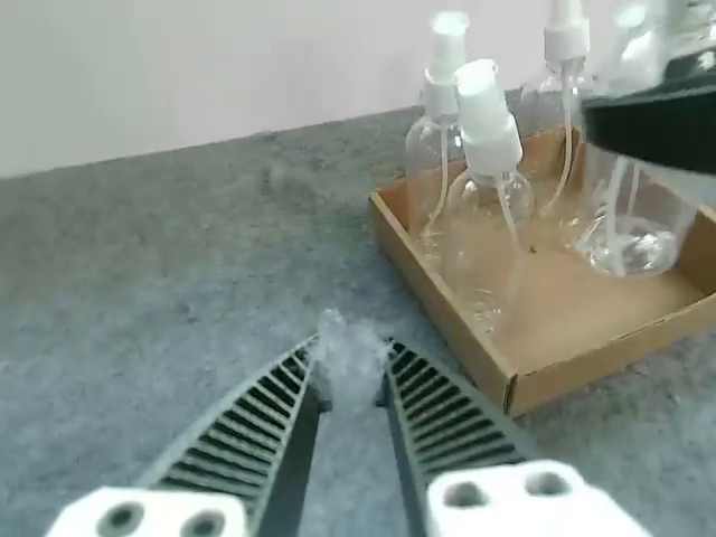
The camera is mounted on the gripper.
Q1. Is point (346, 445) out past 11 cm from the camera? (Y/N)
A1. Y

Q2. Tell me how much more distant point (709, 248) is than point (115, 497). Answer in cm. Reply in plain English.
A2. The depth gap between point (115, 497) and the farther point (709, 248) is 19.6 cm.

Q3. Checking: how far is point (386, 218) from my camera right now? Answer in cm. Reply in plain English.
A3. Point (386, 218) sits 30.1 cm from the camera.

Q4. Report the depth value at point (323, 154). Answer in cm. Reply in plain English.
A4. In this image, the depth of point (323, 154) is roughly 42.2 cm.

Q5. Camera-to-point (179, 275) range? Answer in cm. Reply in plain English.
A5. The range from the camera to point (179, 275) is 34.2 cm.

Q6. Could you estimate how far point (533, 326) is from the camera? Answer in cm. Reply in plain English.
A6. The scene depth at point (533, 326) is 28.0 cm.

